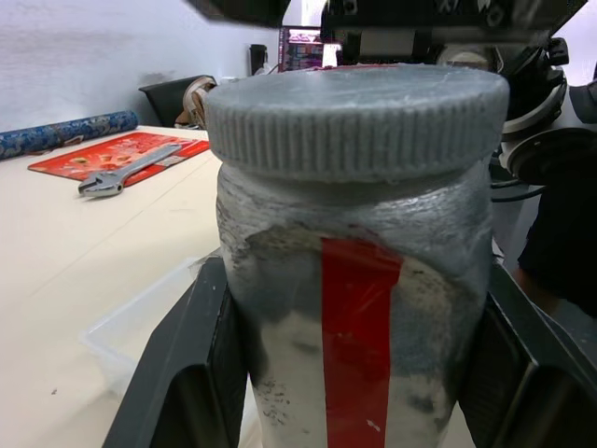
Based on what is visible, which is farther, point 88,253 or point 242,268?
point 88,253

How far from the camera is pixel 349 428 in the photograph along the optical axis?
0.240 ft

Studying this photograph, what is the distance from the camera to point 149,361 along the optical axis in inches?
2.39

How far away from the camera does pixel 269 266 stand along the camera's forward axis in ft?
0.201

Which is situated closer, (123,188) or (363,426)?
(363,426)

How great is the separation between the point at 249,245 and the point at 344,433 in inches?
1.76

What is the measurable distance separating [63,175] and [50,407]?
49.7cm

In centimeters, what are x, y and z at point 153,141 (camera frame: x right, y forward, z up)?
(-32.0, 82.1, 18.3)

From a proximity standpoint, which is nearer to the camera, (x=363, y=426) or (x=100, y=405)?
(x=363, y=426)

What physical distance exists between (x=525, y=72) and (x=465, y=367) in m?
0.257

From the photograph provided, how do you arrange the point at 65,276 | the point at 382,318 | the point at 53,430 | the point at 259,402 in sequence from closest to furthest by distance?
the point at 382,318, the point at 259,402, the point at 53,430, the point at 65,276

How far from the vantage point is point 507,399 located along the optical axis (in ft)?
0.197

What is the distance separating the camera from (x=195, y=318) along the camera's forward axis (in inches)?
2.61

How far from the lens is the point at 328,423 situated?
73 millimetres

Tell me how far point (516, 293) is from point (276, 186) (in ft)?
0.159

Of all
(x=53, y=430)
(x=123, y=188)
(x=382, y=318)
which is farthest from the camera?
(x=123, y=188)

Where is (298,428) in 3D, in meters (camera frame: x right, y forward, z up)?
(0.000, 0.078, -0.044)

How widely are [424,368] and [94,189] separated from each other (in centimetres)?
55.2

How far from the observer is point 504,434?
61 mm

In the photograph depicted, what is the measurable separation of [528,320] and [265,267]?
0.149ft

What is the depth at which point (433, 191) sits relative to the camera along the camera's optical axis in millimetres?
56

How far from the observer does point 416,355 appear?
6.3 centimetres

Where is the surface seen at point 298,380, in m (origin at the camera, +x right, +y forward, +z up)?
(0.000, 0.070, -0.030)
